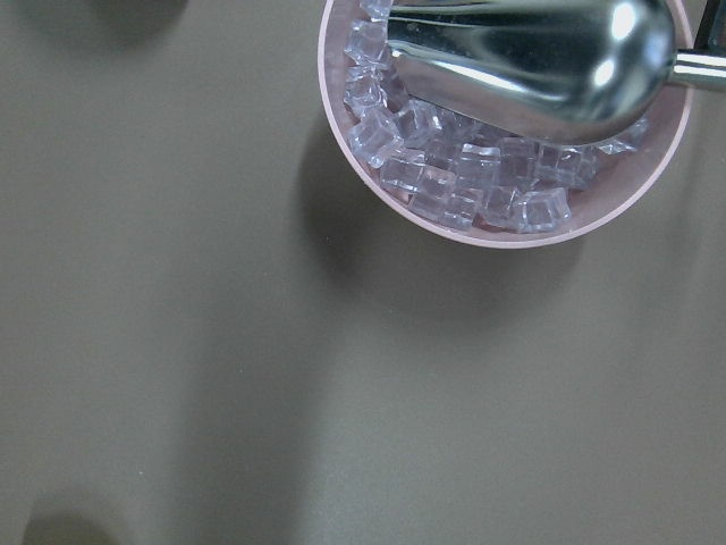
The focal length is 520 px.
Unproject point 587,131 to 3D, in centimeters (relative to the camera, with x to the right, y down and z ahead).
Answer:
(11.3, -7.1, 26.7)

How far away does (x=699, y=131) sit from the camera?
0.358 meters

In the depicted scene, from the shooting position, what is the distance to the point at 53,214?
0.353m

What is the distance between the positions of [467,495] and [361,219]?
0.194 m

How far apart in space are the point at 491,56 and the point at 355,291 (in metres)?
0.165

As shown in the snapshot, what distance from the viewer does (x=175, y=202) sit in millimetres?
354

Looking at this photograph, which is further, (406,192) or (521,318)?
(521,318)

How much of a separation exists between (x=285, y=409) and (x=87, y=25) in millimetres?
296

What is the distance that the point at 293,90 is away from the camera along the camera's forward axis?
1.179ft

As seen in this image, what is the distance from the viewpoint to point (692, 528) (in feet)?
1.119

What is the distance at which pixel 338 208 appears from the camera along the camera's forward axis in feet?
1.162

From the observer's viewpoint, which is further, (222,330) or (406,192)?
(222,330)

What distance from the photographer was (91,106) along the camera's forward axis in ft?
1.175

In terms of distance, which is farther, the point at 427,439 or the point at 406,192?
the point at 427,439

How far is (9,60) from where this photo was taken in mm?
360

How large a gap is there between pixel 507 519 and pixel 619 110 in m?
0.256

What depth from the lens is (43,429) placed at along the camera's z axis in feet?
1.129

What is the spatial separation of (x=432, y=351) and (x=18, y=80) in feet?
1.110

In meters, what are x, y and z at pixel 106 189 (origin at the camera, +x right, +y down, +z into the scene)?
(-0.175, -0.055, 0.355)

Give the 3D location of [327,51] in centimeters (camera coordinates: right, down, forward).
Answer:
(-1.9, -11.4, 27.4)

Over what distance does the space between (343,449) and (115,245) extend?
0.204 meters
